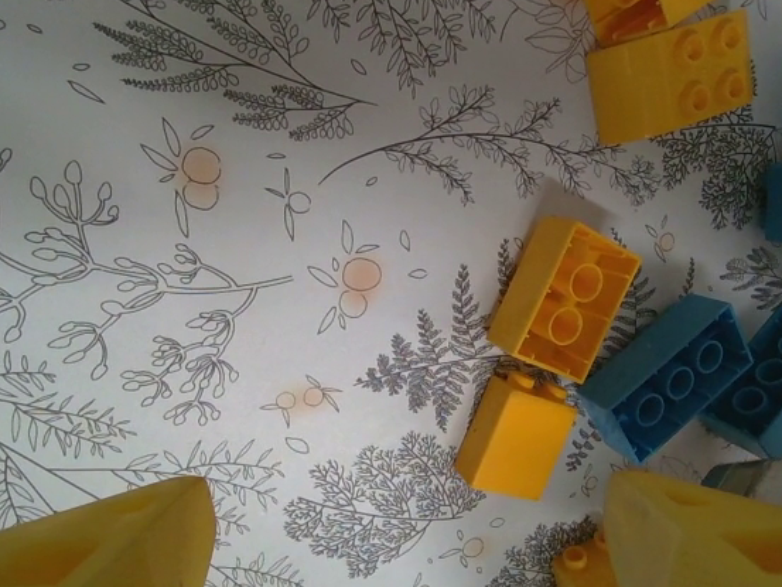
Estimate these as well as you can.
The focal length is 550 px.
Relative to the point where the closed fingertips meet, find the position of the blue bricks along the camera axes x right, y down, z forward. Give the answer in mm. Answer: (97, -4, 111)
